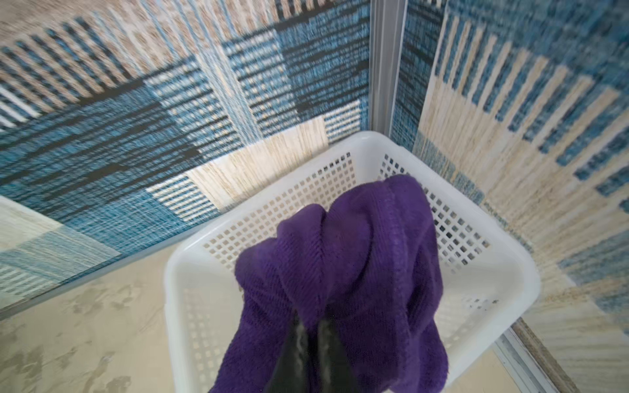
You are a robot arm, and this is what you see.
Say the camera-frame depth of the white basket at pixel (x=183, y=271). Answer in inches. 11.3
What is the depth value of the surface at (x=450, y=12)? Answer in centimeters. 21.7
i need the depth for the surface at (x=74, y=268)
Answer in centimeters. 43.2
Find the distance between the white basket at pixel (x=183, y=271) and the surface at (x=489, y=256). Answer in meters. 0.362
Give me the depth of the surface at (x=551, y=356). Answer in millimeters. 258
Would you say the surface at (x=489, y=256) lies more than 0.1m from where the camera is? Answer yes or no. Yes.
